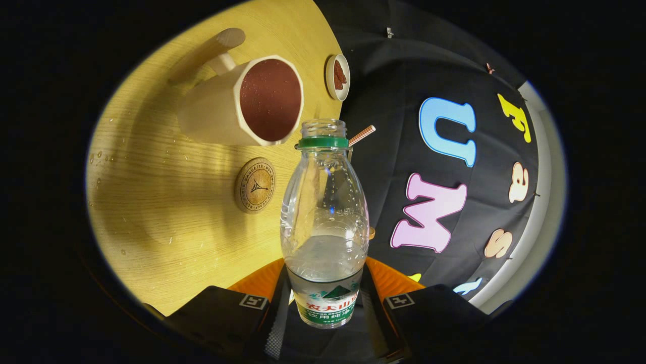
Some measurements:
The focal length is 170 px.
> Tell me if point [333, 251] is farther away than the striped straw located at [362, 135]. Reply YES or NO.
NO
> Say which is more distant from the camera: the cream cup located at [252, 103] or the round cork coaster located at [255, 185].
round cork coaster
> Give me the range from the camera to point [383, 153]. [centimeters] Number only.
60
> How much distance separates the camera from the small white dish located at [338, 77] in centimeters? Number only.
45
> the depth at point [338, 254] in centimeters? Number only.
9
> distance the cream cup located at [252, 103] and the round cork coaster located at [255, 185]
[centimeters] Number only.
14
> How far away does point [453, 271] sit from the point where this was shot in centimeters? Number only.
55
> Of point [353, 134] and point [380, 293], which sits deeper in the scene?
point [353, 134]
